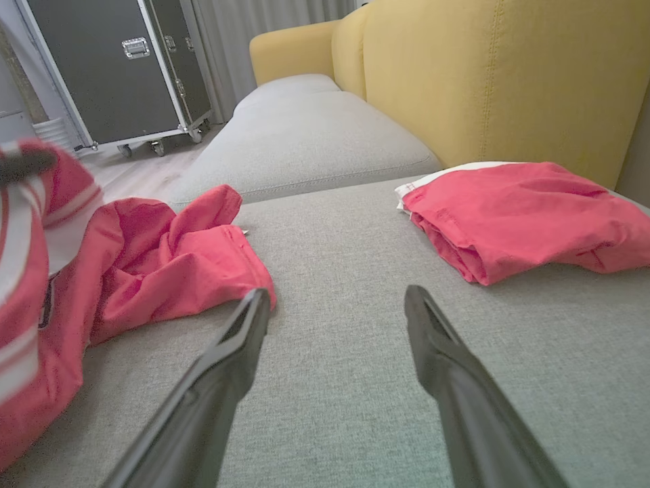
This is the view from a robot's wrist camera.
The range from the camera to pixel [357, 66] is 62 in.
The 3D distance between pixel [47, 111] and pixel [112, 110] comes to 39 in.
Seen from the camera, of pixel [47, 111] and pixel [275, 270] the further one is pixel [47, 111].
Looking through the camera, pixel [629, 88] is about 20 in away.
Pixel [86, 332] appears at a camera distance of 8 in.
